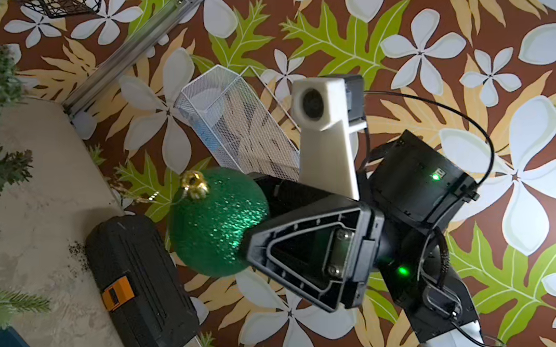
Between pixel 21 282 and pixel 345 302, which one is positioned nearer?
pixel 345 302

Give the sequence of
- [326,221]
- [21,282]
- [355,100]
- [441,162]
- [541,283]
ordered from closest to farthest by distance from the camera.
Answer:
1. [326,221]
2. [355,100]
3. [441,162]
4. [21,282]
5. [541,283]

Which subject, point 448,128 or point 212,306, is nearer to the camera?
point 448,128

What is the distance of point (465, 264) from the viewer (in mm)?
681

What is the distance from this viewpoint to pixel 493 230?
66.7 centimetres

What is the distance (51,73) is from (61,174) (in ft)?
0.674

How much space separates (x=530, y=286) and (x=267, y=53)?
660mm

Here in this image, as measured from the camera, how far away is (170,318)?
0.607 metres

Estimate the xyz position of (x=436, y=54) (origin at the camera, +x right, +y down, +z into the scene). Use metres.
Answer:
(0.300, -0.213, 0.671)

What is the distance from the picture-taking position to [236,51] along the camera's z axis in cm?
75.8

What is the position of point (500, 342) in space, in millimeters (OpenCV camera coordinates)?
(421, 300, 673)

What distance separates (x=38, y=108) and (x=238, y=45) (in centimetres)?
43.5

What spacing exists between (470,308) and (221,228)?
0.246 m

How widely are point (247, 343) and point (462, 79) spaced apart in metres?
0.684

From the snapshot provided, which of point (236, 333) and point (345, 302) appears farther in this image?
point (236, 333)

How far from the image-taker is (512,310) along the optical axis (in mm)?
667

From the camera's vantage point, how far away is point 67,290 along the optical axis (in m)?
0.540

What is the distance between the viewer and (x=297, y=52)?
0.729 meters

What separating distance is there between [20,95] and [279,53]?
648mm

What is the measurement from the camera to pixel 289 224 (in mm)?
192

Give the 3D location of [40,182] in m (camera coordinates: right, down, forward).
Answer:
(-0.424, 0.015, 0.609)

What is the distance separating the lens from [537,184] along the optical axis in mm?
646

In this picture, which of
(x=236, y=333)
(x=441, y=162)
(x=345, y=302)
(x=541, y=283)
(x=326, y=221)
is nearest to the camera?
(x=326, y=221)
